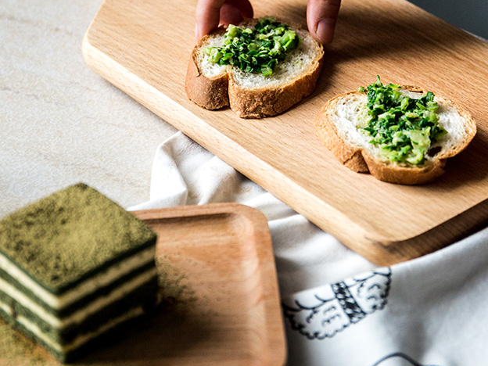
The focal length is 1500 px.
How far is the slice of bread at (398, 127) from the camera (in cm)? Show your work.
Endpoints: (322, 107), (457, 153)
Actual size ≈ 8.0 cm
Size in the image = √((457 − 322)² + (153 − 107)²) = 143 px
Depth = focal length × actual size ÷ size in the image = 1500 × 8.0 ÷ 143 = 83.9 cm
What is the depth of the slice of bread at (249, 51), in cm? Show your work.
Endpoints: (187, 67), (321, 67)
Actual size ≈ 7.8 cm
Size in the image = 321 − 187 = 134 px
Depth = focal length × actual size ÷ size in the image = 1500 × 7.8 ÷ 134 = 87.3 cm
